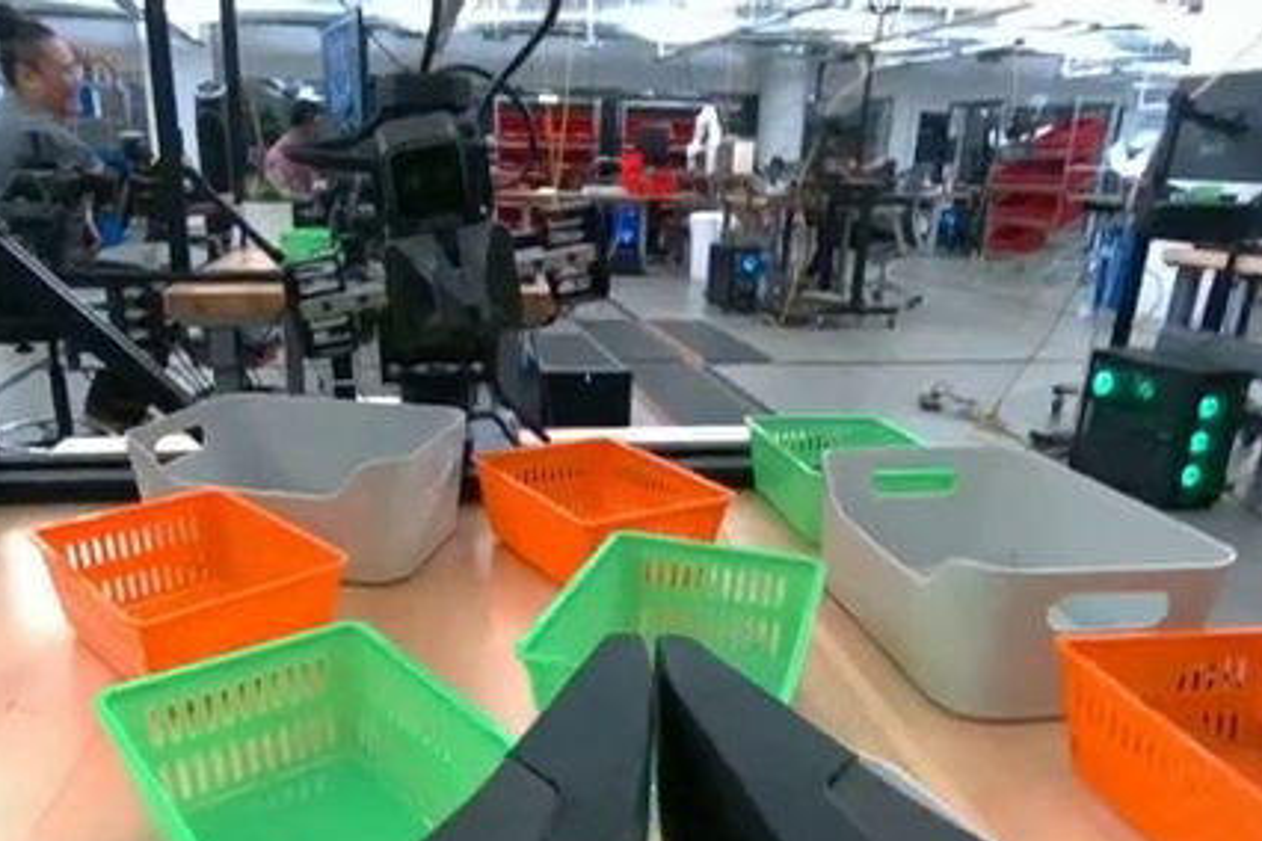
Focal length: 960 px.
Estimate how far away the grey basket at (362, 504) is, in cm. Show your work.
Physical size: about 20.6 cm
Edge pixels: (137, 476), (456, 498)
Apparent size = sqrt((456 - 137)^2 + (498 - 476)^2) = 320 px
Distance = focal length * physical size / apparent size = 960 * 20.6 / 320 = 61.8 cm
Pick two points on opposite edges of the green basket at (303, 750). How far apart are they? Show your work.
Physical size: about 11.7 cm
Edge pixels: (148, 808), (481, 714)
Apparent size = sqrt((481 - 148)^2 + (808 - 714)^2) = 346 px
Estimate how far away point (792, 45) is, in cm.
423.1
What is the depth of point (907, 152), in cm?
440.0
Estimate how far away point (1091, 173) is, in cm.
430.4
